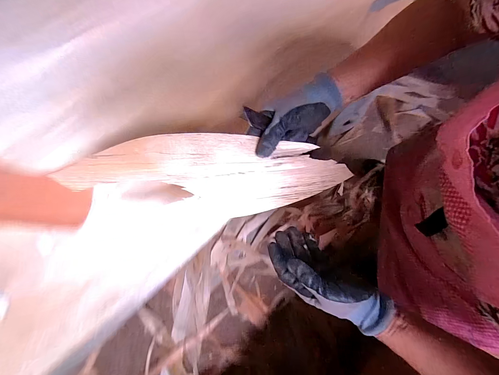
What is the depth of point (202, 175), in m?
0.327
